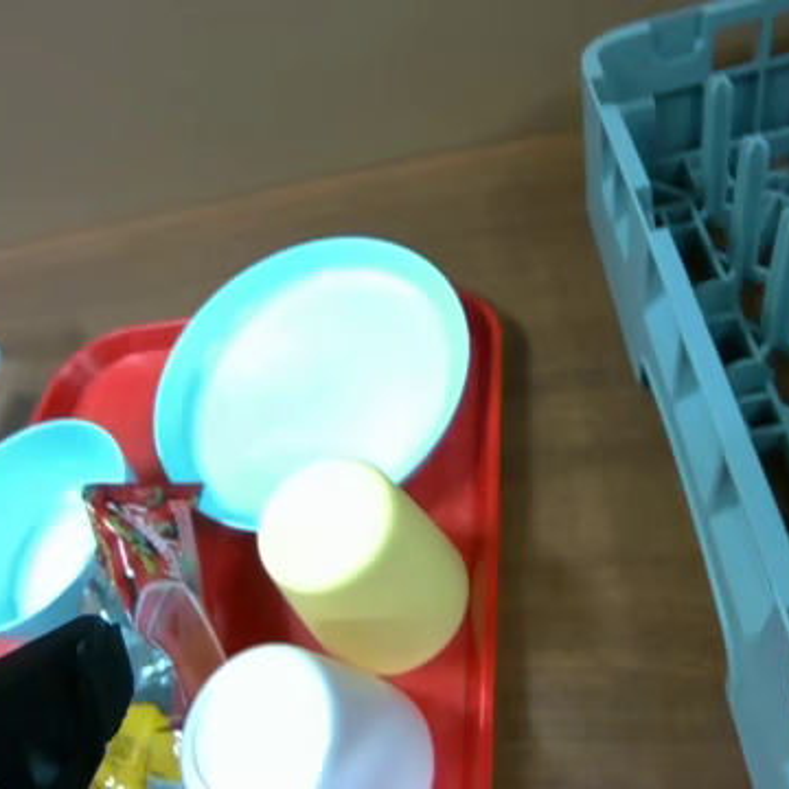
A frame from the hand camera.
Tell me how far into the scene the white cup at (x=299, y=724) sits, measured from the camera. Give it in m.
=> I'd estimate 0.223 m.
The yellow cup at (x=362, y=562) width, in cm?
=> roughly 6.0 cm
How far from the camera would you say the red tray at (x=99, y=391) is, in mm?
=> Roughly 462 mm from the viewpoint.
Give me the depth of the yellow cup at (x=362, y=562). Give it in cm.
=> The depth is 25.2 cm.
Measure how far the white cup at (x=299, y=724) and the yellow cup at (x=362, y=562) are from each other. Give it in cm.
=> Estimated: 5.6 cm.
